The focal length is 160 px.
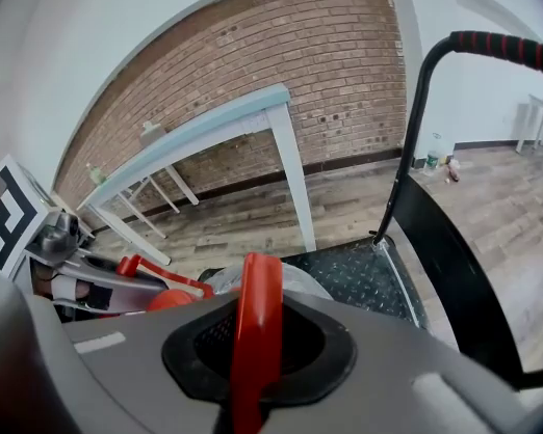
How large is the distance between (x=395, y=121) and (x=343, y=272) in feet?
4.013

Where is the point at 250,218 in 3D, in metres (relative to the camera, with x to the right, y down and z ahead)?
(-0.158, 0.012, 1.148)

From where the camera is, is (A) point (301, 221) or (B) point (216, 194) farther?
(B) point (216, 194)

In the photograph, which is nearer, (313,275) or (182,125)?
(313,275)

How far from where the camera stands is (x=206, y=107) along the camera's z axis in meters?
0.915

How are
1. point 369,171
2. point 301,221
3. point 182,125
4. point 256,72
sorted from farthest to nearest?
point 369,171 → point 182,125 → point 256,72 → point 301,221

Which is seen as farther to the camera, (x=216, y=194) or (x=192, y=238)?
(x=216, y=194)

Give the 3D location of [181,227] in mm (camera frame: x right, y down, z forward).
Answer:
(-848, 108, 1341)

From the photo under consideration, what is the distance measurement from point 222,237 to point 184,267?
1.169 ft

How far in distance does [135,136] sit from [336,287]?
1.812m

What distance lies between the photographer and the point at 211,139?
376 mm

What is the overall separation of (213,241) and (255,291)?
3.688ft

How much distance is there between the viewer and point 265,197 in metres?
1.255

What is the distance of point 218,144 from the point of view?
1131 mm

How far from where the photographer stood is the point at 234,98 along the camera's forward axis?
88.0cm

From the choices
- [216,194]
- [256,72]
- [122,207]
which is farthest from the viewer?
[122,207]

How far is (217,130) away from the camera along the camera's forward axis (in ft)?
1.167

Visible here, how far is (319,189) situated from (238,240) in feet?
2.287

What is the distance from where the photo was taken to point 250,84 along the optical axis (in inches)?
32.28

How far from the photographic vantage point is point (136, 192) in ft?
3.437

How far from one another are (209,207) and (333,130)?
1246 mm

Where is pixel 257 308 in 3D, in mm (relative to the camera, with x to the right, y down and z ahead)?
(-6, 42, 66)

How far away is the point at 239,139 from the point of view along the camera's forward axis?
1104 millimetres
